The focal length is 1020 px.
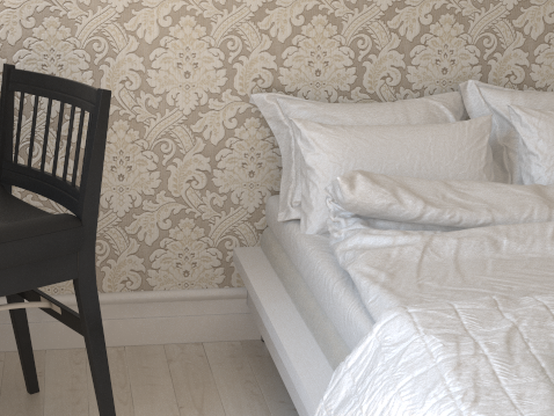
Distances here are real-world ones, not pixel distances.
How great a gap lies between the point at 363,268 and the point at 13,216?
0.77 meters

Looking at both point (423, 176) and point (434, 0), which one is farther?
point (434, 0)

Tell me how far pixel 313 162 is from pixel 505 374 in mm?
1061

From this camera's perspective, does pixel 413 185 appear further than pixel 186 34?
No

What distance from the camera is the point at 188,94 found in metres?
2.82

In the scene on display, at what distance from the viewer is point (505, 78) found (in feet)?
9.85

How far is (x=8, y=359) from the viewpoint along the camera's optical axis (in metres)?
2.86

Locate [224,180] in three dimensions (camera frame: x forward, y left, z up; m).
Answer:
(2.91, 0.15, 0.08)

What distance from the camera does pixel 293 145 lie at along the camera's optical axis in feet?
9.18

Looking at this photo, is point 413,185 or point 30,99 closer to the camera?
point 413,185

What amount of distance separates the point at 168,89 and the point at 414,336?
4.16 ft

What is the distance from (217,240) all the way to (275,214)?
216 mm

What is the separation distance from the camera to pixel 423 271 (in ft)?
7.33

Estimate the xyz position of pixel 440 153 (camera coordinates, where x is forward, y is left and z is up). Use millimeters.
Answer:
(2667, -418, 142)

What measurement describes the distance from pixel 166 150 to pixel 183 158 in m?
0.06

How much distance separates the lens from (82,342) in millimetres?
2945

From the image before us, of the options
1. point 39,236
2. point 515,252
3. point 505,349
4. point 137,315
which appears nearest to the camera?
point 505,349

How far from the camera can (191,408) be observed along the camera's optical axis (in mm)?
2642

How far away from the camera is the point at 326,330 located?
231 centimetres

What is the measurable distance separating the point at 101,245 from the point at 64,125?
0.36 metres

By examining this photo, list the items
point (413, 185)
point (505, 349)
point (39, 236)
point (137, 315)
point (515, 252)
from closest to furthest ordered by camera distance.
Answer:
point (505, 349)
point (39, 236)
point (515, 252)
point (413, 185)
point (137, 315)

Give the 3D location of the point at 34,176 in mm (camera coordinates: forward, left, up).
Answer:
(2392, 573, 72)

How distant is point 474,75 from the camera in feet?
9.77
